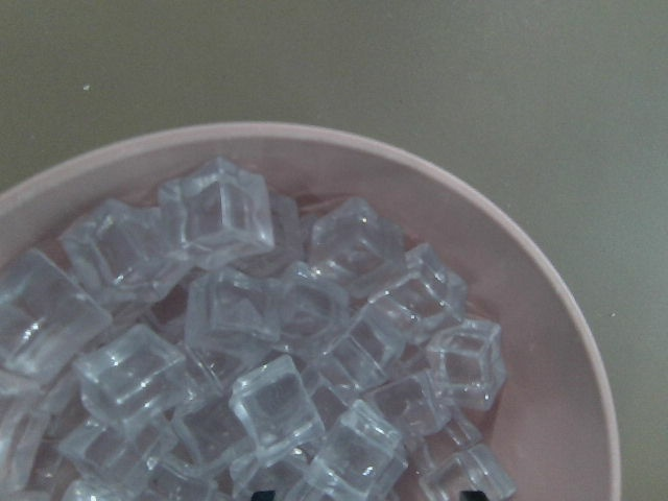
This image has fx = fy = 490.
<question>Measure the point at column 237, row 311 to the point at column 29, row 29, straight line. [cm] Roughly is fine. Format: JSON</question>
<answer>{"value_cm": 14}</answer>
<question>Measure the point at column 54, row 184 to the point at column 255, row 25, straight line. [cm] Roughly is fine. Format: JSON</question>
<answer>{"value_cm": 14}</answer>
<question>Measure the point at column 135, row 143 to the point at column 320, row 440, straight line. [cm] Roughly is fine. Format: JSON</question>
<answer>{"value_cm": 11}</answer>
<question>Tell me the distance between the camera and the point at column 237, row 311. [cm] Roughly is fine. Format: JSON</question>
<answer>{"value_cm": 15}</answer>
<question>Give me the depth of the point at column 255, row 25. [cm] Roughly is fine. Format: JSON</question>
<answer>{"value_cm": 21}</answer>
